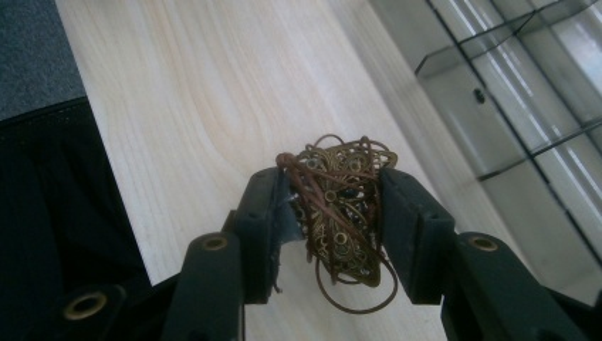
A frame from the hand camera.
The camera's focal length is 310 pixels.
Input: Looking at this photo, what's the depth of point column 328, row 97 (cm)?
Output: 16.0 cm
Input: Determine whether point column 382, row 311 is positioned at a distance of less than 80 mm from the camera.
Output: No
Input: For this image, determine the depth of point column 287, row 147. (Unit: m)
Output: 0.154 m
